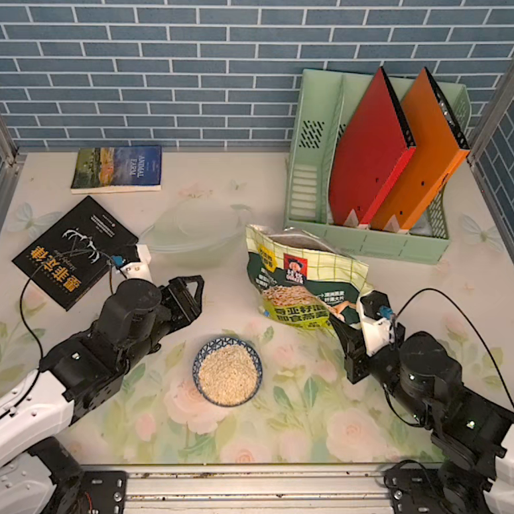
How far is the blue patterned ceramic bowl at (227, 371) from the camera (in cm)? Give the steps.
Edge pixels: (193, 371), (261, 371)
Actual size: about 11.7 cm
Size in pixels = 261 - 193 = 68 px
Focal length: about 490 px
Distance = focal length * actual size / size in pixels = 490 * 11.7 / 68 = 84.3 cm
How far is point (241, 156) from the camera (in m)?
1.234
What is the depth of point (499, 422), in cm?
59.7
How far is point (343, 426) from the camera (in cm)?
82.1
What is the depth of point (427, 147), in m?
0.895
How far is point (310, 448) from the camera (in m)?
0.804
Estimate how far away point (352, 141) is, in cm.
107.1
